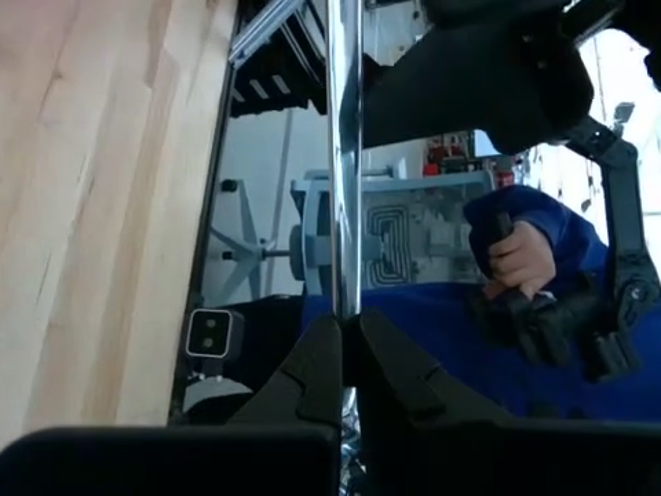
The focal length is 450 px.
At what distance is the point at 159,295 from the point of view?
1.270 ft

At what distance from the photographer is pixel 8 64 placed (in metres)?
0.266

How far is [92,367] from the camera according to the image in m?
0.317

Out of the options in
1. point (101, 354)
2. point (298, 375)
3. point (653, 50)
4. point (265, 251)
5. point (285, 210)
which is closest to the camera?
point (298, 375)

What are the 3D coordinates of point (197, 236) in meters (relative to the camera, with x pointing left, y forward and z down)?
(0.136, 0.446, -0.012)

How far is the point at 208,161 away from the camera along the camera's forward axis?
1.536 ft

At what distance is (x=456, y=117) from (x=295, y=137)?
2.662 metres

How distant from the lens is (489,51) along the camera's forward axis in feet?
0.526

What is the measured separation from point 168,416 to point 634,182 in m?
0.717

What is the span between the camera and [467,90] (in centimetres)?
15.8

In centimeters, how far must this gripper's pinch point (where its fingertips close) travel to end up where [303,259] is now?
144.7

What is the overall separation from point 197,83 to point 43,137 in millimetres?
202

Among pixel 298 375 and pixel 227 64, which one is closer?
pixel 298 375

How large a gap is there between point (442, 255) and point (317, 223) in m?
0.439

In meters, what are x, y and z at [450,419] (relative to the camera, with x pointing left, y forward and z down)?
(-0.016, 0.060, 0.023)

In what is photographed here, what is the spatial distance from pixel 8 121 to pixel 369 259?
51.20 inches

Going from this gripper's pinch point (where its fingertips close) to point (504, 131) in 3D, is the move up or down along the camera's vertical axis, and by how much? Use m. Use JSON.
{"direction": "up", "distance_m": 0.062}

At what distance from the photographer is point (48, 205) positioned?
289mm

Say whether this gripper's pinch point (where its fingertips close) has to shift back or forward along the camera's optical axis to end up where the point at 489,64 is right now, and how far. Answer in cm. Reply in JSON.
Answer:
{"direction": "forward", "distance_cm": 5.0}

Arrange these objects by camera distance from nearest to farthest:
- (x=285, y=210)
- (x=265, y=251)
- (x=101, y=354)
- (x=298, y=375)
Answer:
(x=298, y=375) < (x=101, y=354) < (x=265, y=251) < (x=285, y=210)

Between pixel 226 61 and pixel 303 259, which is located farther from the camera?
pixel 303 259

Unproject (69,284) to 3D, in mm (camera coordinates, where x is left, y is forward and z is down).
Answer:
(185, 302, 26)

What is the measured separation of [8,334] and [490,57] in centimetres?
29.8

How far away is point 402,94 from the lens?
0.496 ft

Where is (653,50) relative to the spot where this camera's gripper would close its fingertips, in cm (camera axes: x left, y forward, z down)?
(-9.7, 3.4, -8.1)

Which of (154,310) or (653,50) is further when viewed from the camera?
(154,310)

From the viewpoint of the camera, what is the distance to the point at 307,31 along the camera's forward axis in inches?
27.43
